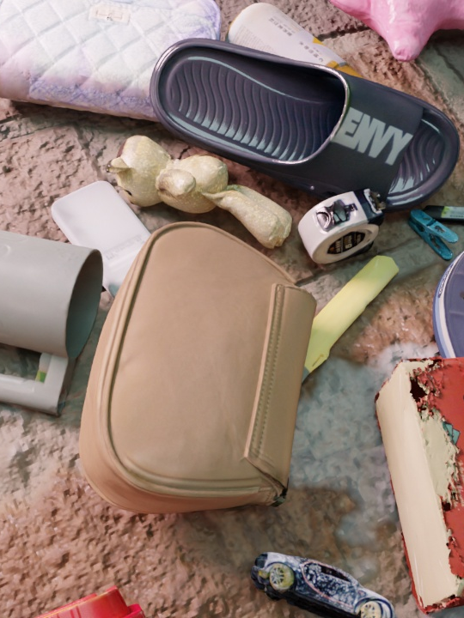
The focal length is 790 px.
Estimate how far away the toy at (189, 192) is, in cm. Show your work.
Edges: (108, 164), (292, 223)
Actual span across the line of sight ≈ 16.2 cm
Span in the image = √((292 - 108)² + (223 - 164)²) = 193 px
Distance from the camera = focal length · actual span / span in the image = 790 · 16.2 / 193 = 66.3 cm
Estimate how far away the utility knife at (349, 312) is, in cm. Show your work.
Edges: (394, 262), (303, 373)
Actual span across the line of sight ≈ 11.9 cm
Span in the image = √((394 - 303)² + (373 - 262)²) = 144 px
Distance from the camera = focal length · actual span / span in the image = 790 · 11.9 / 144 = 65.3 cm
